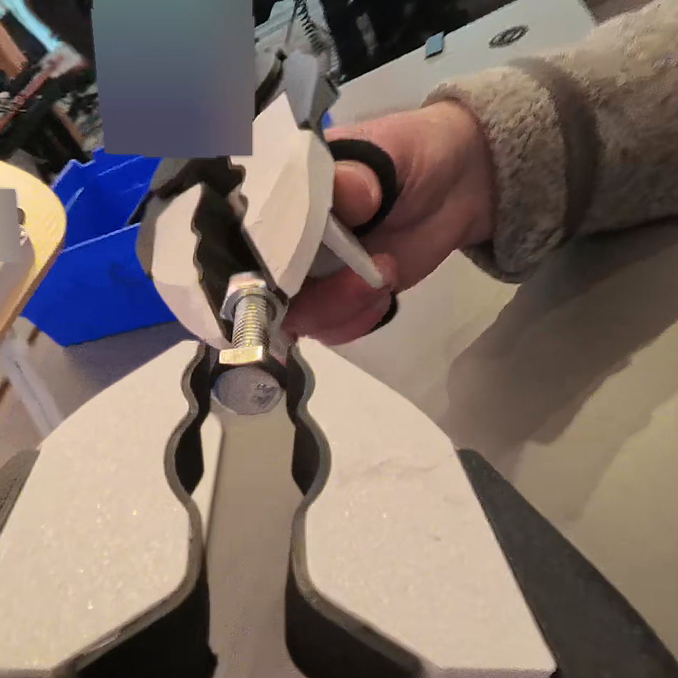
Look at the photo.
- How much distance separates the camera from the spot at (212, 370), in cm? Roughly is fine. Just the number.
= 13
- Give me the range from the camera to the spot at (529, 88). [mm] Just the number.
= 290
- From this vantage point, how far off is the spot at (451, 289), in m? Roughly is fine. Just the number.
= 0.39
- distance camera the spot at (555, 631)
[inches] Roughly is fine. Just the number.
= 3
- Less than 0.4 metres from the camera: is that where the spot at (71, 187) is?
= no
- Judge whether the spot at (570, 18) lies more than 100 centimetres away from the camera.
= no
